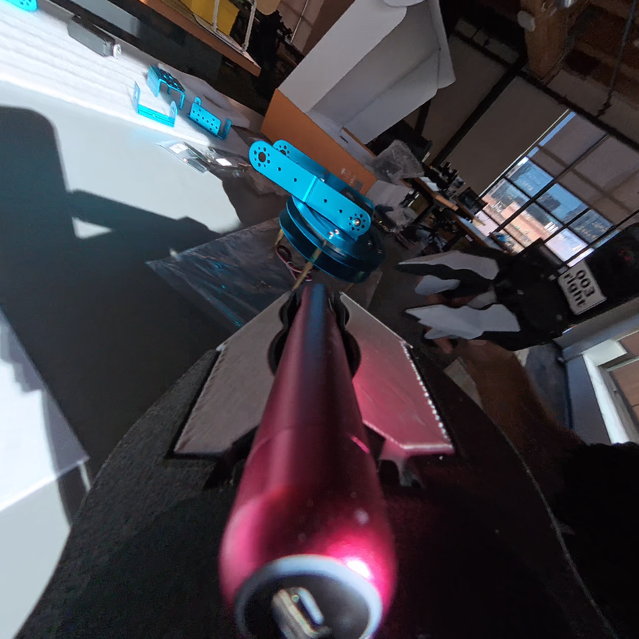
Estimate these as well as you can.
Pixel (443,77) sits 658 millimetres from the camera.
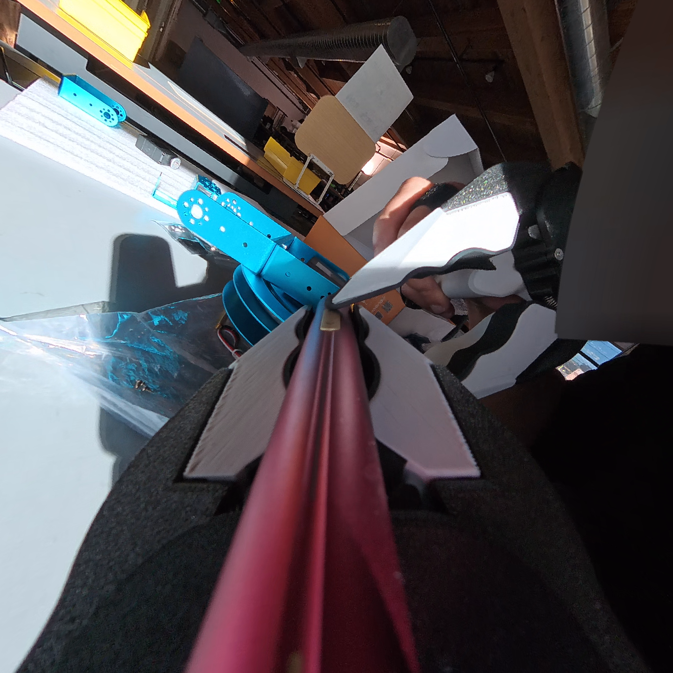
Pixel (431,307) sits 213 millimetres from the camera.
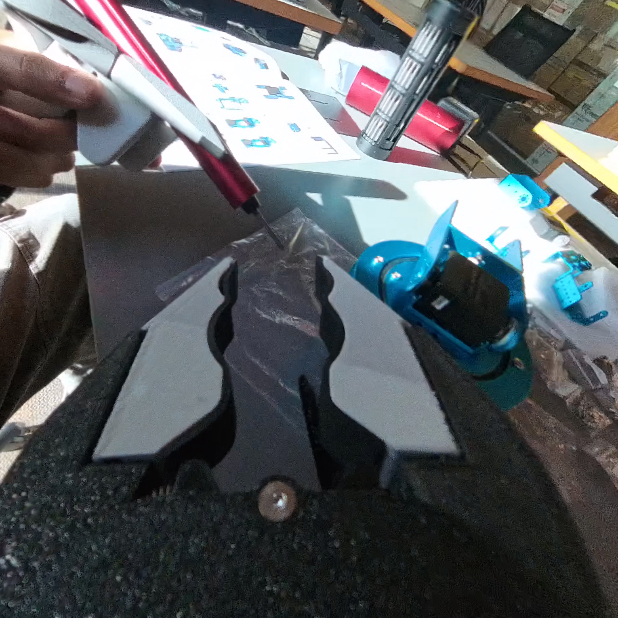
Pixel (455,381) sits 81 millimetres from the camera.
